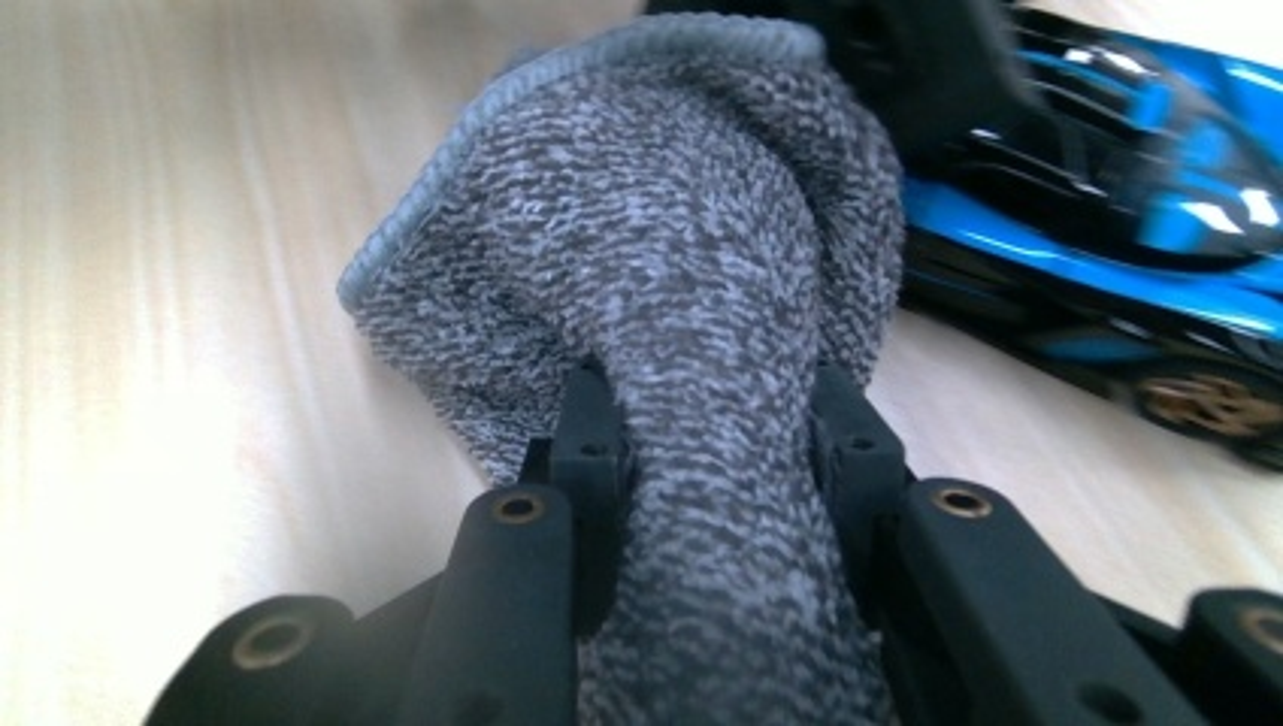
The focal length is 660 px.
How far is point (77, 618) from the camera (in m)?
0.12
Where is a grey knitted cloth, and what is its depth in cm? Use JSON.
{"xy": [643, 219], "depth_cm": 8.3}
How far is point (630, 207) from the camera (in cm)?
8.3
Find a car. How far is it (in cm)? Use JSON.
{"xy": [1093, 210], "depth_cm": 10.7}
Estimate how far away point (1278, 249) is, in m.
0.10
